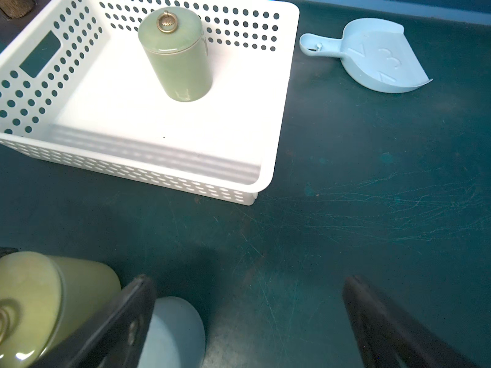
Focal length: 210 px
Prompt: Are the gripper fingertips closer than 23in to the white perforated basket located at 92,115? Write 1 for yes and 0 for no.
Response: 1

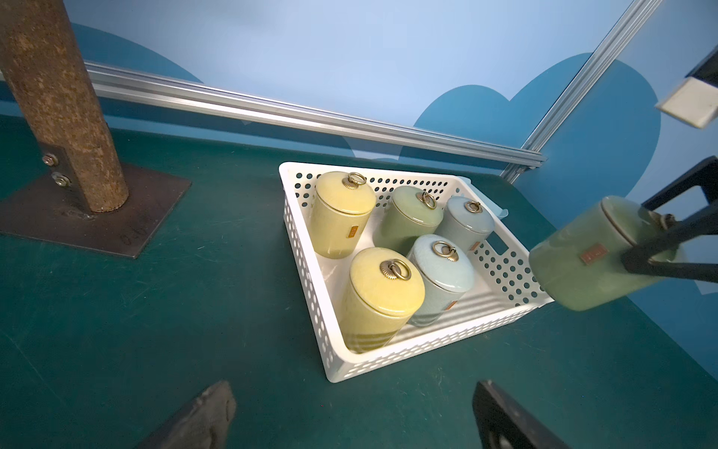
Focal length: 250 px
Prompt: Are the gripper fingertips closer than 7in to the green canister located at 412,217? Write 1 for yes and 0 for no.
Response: 0

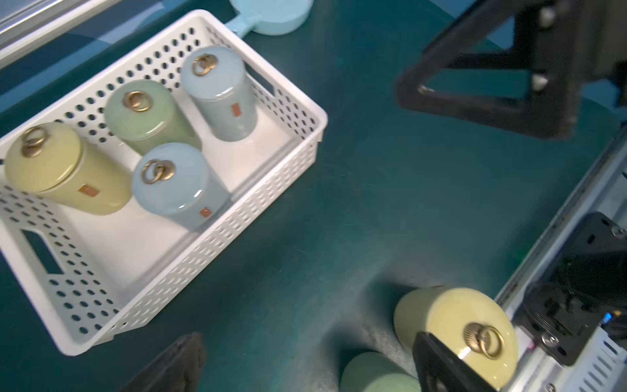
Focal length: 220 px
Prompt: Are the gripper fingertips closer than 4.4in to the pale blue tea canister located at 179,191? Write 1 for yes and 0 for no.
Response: 0

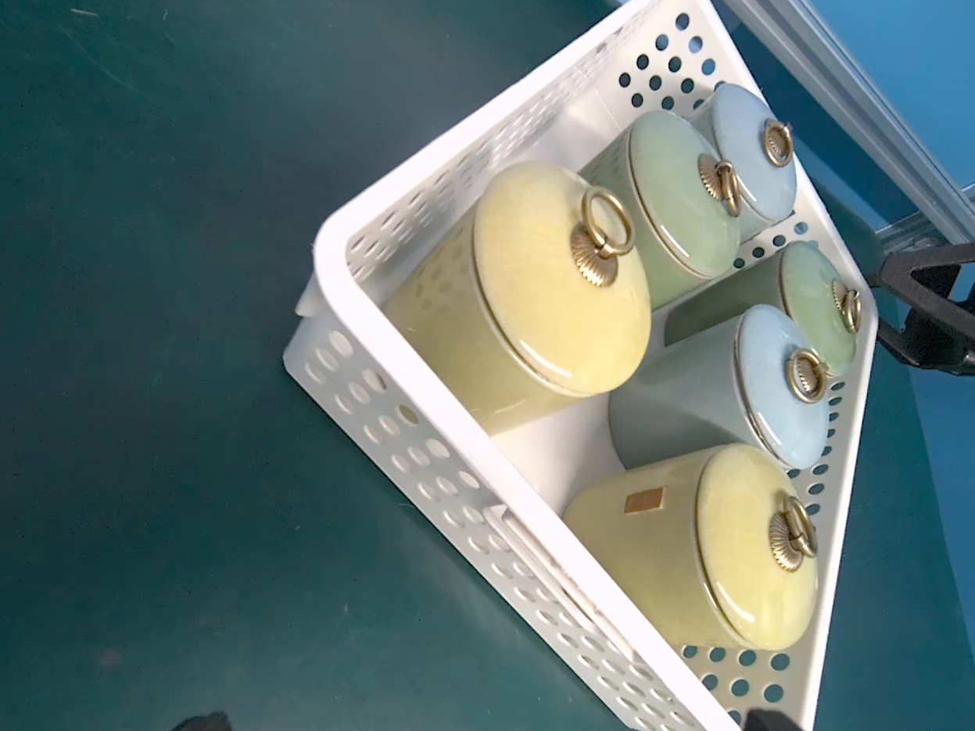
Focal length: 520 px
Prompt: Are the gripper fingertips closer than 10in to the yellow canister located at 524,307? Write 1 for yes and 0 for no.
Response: 1

